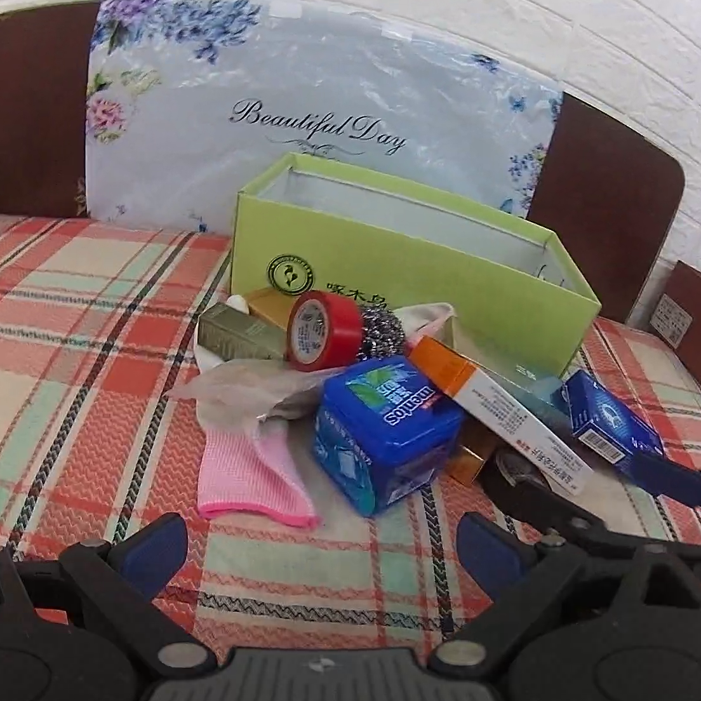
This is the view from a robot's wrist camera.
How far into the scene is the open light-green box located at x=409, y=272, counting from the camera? 0.321 meters
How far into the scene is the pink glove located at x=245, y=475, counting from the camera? 0.233 meters
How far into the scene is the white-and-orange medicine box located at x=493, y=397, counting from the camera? 0.217 meters
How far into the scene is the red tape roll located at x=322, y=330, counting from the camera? 0.251 meters
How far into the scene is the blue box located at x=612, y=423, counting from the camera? 0.285 meters
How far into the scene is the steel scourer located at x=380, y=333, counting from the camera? 0.273 meters
